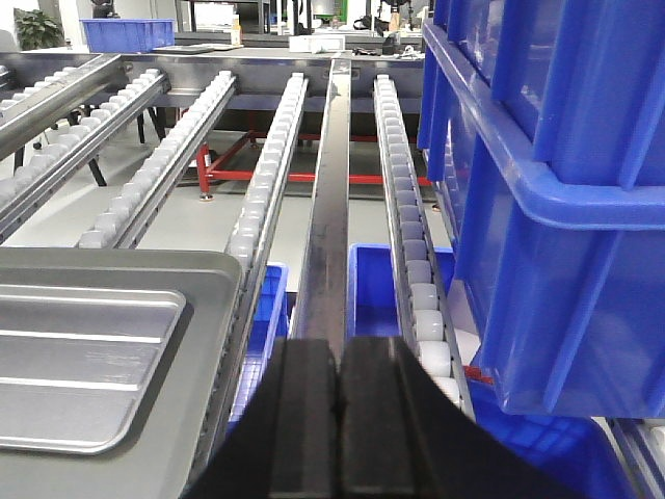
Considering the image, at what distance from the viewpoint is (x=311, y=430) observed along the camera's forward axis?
8.2 cm

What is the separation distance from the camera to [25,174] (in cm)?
64.8

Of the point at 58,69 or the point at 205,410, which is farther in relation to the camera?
the point at 58,69

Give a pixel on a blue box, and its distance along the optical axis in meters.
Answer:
(540, 208), 0.238 meters

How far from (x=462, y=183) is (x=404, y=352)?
357mm

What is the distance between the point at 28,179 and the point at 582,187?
0.631 metres

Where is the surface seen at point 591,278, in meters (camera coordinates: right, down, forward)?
(0.133, 0.024, 0.266)

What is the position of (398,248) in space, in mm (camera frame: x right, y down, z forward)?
(73, 18, 561)

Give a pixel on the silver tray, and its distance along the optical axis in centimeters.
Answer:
(73, 364), 36.2 centimeters

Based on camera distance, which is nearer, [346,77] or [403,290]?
[403,290]

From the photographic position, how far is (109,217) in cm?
55.3

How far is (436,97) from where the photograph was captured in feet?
1.753

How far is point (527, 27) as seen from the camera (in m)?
0.299

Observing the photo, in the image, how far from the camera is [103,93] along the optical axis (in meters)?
0.951

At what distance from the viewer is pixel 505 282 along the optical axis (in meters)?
0.306

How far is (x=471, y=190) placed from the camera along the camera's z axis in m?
0.382

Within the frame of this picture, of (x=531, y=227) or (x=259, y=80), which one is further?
(x=259, y=80)

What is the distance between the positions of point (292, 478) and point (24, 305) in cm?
42.5

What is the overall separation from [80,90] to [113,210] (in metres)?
0.424
